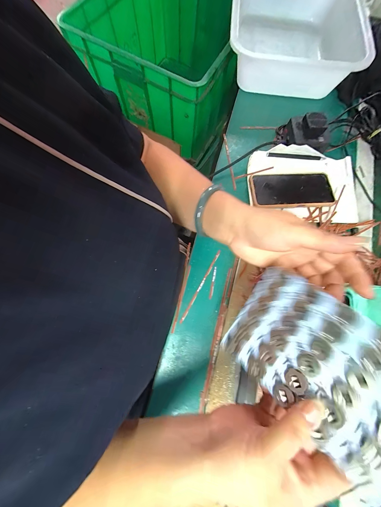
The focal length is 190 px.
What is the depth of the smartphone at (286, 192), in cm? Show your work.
Opposite edges: (251, 191), (332, 190)
Physical size across the view ≈ 15.9 cm
Size in pixels = √((332 − 251)² + (191 − 190)²) = 81 px
Distance = focal length × physical size ÷ size in pixels = 190 × 15.9 ÷ 81 = 37.3 cm
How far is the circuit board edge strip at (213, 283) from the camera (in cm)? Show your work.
Opposite edges: (215, 266), (210, 299)
Physical size across the view ≈ 6.1 cm
Size in pixels = √((215 − 210)² + (299 − 266)²) = 33 px
Distance = focal length × physical size ÷ size in pixels = 190 × 6.1 ÷ 33 = 35.1 cm
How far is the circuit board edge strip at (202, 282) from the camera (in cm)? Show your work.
Opposite edges: (220, 251), (180, 323)
Physical size across the view ≈ 14.7 cm
Size in pixels = √((220 − 180)² + (323 − 251)²) = 82 px
Distance = focal length × physical size ÷ size in pixels = 190 × 14.7 ÷ 82 = 34.1 cm
